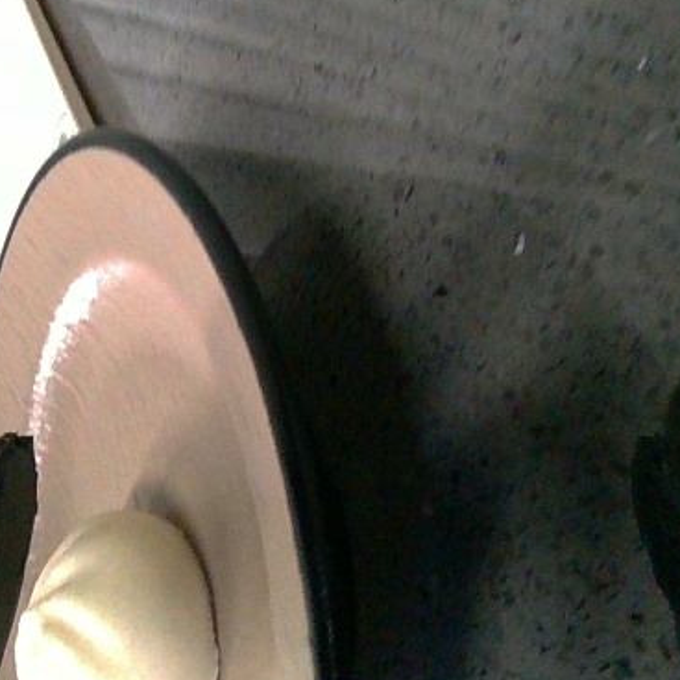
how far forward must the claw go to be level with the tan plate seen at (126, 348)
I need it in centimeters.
10.5cm along the approach axis.
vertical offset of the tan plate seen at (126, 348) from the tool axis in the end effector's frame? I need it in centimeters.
Shift 5.4cm down.
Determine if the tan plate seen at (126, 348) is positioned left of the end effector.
yes
